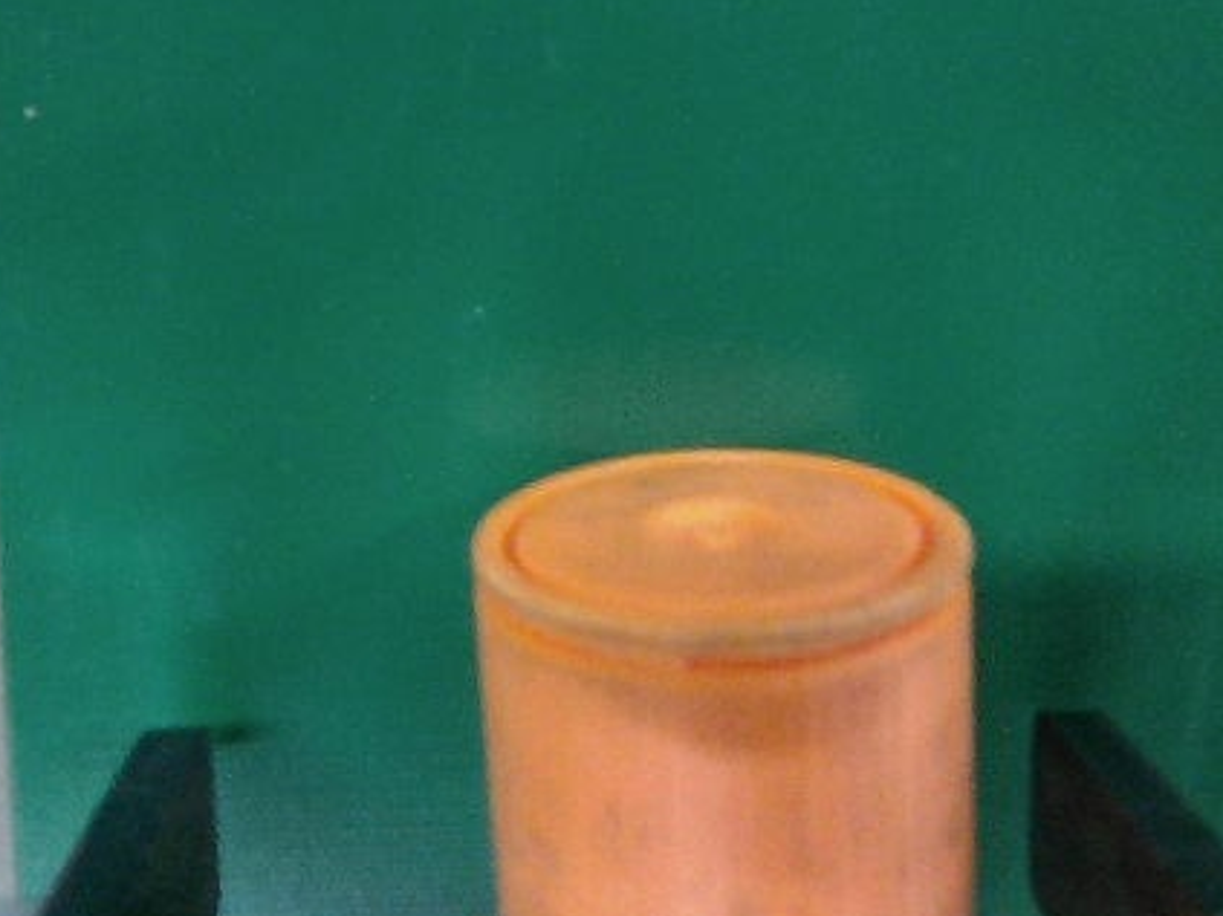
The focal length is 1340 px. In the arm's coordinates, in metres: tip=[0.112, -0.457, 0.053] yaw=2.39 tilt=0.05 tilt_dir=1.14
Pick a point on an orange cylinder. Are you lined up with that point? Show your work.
Orange cylinder: pixel (721, 703)
Going straight down, the gripper lands at: (613, 749)
Gap right in the picture ~ 0.007 m
Gap up in the picture ~ 0.025 m
Picture right, in the arm's axes = (cos(yaw), sin(yaw)) = (cos(2.39), sin(2.39)) = (-0.731, 0.683)
Picture up, in the arm's axes = (-sin(yaw), cos(yaw)) = (-0.683, -0.731)
Move = gap right * picture right + gap up * picture up = 0.007 * (-0.731, 0.683) + 0.025 * (-0.683, -0.731) = (-0.022, -0.013) m
New position = tip + move = (0.112, -0.457) + (-0.022, -0.013) = (0.090, -0.470) m
Distance to move = sqrt((-0.022)**2 + (-0.013)**2) = 0.026 m
Lined up (within 0.02 m)? 0.026 >= 0.02, so no
